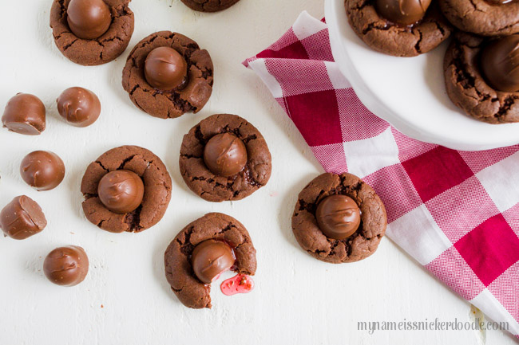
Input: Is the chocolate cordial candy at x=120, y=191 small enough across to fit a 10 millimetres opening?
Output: no
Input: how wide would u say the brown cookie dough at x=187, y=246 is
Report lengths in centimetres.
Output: The brown cookie dough at x=187, y=246: about 5.2 centimetres.
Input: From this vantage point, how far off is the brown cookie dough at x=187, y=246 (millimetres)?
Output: The camera is 315 millimetres from the brown cookie dough at x=187, y=246.
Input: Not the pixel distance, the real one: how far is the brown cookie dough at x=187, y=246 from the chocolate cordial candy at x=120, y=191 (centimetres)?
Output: Roughly 4.7 centimetres.
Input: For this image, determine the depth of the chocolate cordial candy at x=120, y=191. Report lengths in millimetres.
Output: 302 millimetres.
